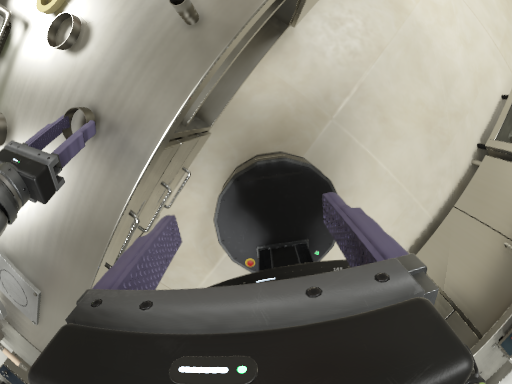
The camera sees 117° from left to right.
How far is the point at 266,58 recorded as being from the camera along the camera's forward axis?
44.44 inches

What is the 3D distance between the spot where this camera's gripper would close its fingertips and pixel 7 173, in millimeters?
293

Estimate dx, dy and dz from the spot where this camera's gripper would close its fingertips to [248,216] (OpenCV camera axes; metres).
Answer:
(-0.028, 0.087, 0.912)

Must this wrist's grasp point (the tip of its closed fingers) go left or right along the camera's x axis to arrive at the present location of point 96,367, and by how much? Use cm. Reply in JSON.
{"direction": "left", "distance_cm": 3.3}

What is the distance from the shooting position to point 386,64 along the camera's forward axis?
3.669 ft

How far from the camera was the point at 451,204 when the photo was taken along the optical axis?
1348mm

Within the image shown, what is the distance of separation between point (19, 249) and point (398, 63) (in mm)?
1793

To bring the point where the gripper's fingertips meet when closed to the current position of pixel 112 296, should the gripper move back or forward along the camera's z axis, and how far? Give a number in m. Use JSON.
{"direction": "back", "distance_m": 0.113}

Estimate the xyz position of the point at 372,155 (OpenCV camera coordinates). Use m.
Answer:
(0.641, -0.201, 1.265)

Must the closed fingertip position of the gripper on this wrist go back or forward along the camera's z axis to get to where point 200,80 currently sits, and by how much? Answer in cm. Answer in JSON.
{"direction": "forward", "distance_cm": 15.5}

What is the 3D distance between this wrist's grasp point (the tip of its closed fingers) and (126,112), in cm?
30.0

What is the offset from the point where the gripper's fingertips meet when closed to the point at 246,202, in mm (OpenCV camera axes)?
(-36, 25, 893)

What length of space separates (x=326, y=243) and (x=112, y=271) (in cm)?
112.3

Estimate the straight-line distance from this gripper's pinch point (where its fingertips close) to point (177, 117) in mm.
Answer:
246

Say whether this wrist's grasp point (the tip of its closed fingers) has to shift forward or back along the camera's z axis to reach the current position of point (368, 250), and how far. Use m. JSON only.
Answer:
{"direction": "back", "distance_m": 0.087}

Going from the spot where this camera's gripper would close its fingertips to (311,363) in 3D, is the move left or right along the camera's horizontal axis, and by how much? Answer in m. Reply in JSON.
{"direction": "right", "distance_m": 0.016}

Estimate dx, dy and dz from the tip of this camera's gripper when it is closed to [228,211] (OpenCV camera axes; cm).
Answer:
(-11.6, 6.5, 90.5)

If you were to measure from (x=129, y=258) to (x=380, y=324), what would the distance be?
0.121 meters

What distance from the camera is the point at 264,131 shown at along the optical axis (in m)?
1.236

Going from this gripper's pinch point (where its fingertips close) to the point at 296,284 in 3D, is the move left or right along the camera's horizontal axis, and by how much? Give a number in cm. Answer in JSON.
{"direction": "right", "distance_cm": 1.7}
